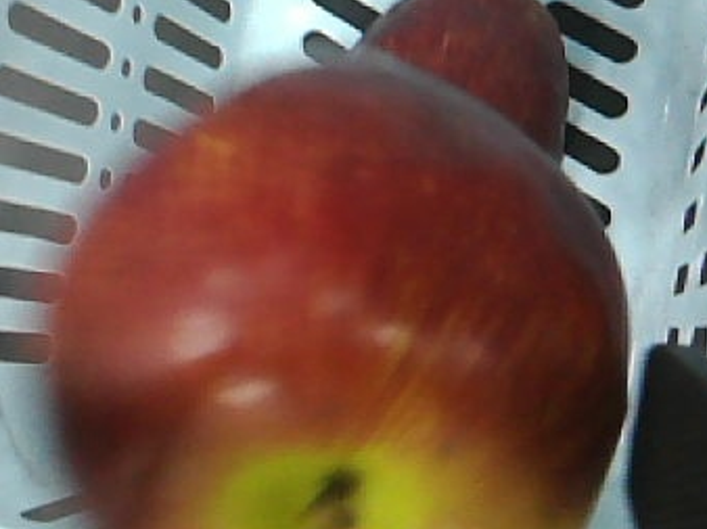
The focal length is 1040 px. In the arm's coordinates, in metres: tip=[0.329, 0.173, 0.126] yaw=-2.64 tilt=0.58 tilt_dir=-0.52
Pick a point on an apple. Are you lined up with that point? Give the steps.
Apple: at (344, 337)
Where the gripper would land: (295, 421)
Offset right in the image ≈ 0.009 m
Offset up in the image ≈ 0.011 m
Image right, in the arm's axes = (cos(yaw), sin(yaw)) = (cos(-2.64), sin(-2.64)) = (-0.877, -0.481)
Image up, in the arm's axes = (-sin(yaw), cos(yaw)) = (0.481, -0.877)
Move = offset right · image right + offset up · image up = 0.009 · (-0.877, -0.481) + 0.011 · (0.481, -0.877) = (-0.003, -0.014) m
Target = tip + move = (0.329, 0.173) + (-0.003, -0.014) = (0.326, 0.159) m
Distance to move = √((-0.003)² + (-0.014)²) = 0.014 m
Lined up (within 0.02 m)? 0.014 < 0.02, so yes
